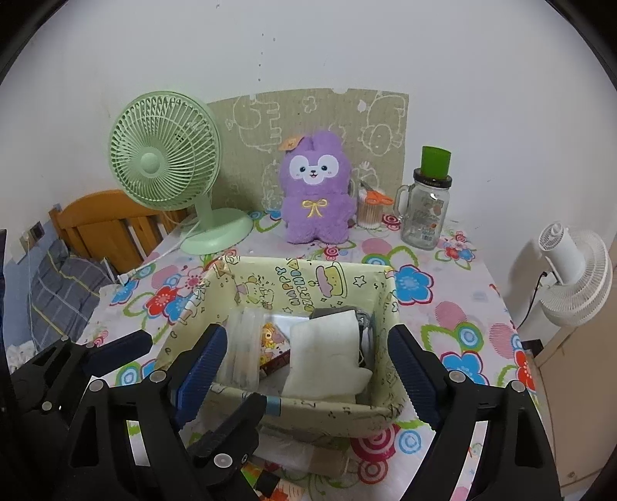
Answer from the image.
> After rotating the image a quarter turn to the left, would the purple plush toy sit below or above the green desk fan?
Above.
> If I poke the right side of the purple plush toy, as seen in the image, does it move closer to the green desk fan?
Yes.
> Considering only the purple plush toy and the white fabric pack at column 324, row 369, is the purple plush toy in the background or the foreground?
The background.
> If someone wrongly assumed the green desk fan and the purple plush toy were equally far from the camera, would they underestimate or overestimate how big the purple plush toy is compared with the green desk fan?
Underestimate.
